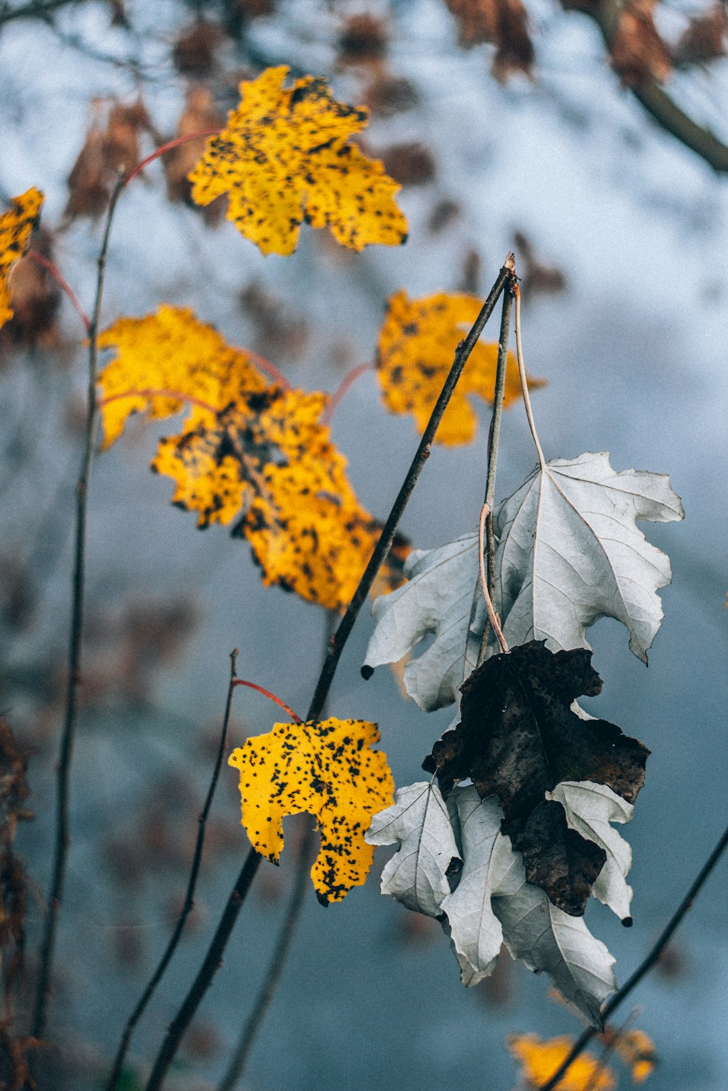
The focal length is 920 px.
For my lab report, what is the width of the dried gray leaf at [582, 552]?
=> 2.4 inches
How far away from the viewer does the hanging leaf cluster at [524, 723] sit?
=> 10.9 inches
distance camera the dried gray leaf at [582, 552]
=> 11.8 inches
